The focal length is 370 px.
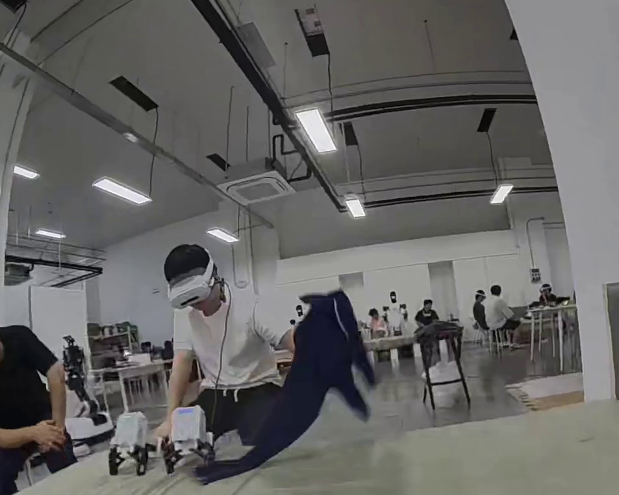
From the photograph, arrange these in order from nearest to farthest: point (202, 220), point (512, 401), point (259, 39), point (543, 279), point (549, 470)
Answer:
point (549, 470), point (512, 401), point (259, 39), point (543, 279), point (202, 220)

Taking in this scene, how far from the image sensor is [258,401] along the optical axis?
1.388 meters

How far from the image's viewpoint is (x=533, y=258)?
25.184 ft

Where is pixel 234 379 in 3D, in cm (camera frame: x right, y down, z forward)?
(-32.1, 51.3, 143.5)

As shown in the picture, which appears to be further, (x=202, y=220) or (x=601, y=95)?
(x=202, y=220)

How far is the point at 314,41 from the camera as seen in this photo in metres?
5.719

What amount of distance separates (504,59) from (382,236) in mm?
4881

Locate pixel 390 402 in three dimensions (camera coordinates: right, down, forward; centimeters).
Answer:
(80.9, 161.7, 356.5)

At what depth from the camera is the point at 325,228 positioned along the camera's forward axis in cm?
927.2

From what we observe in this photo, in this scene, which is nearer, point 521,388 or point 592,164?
point 592,164

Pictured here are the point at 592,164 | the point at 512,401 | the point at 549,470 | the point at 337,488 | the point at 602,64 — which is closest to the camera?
the point at 549,470

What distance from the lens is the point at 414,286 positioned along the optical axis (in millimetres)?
8234

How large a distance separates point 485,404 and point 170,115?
7.384 m

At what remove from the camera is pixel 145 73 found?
18.883ft

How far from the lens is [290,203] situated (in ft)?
31.599

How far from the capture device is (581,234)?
4.188 feet

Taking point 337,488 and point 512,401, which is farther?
point 512,401

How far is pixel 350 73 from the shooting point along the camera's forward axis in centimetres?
640.2

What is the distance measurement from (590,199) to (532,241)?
7.826 metres

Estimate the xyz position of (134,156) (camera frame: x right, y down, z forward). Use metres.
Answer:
(-4.033, -2.210, 7.988)

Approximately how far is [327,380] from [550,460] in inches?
25.81

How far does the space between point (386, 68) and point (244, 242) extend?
17.995 feet

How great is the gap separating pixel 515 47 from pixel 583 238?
19.117 ft
